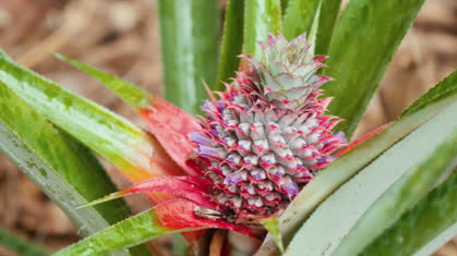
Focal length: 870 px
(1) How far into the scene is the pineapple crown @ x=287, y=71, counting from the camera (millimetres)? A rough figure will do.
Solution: 462 mm
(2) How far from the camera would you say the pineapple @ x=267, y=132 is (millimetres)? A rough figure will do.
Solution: 479 mm
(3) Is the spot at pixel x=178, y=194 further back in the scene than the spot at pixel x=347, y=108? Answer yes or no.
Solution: No
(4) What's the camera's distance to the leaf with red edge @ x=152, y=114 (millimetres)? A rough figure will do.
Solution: 526 mm
